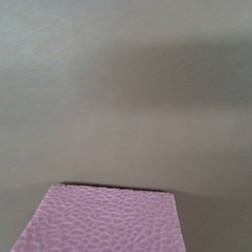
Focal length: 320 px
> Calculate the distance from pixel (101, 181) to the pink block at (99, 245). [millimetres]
54 mm
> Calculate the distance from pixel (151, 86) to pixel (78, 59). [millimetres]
37 mm
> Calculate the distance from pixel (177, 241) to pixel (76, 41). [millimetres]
99 mm
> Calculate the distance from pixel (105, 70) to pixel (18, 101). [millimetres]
46 mm
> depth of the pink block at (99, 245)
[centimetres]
11.3 cm
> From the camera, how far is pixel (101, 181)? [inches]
6.5 in
